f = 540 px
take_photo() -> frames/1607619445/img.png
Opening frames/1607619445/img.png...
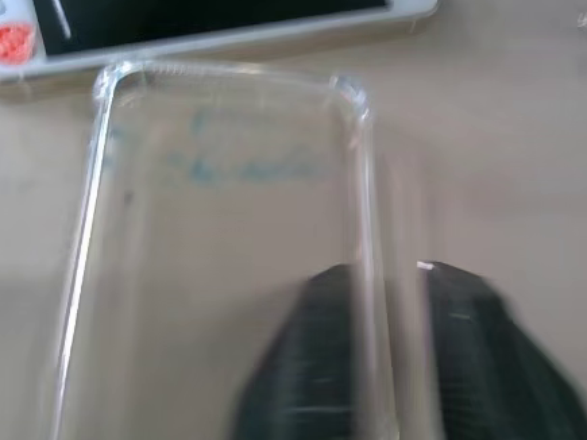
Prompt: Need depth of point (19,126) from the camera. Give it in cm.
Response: It's about 12.1 cm away.

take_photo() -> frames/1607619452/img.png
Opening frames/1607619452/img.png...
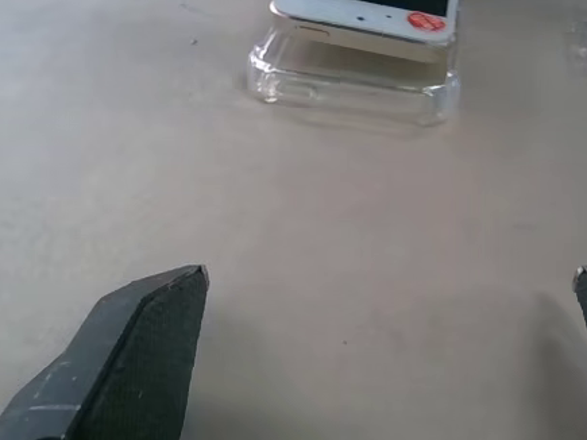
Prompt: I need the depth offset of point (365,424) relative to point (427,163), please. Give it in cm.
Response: I'd say -4.7 cm.

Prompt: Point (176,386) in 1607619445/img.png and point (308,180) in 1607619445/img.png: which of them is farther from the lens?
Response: The farther one is point (308,180) in 1607619445/img.png.

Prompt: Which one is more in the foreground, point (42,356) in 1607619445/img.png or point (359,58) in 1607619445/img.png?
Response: That's point (42,356) in 1607619445/img.png.

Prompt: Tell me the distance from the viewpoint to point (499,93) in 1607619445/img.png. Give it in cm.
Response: I'd estimate 14.0 cm.

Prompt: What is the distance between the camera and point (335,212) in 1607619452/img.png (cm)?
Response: It's about 12.4 cm away.

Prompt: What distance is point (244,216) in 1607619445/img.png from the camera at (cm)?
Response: 11.5 cm from the camera.

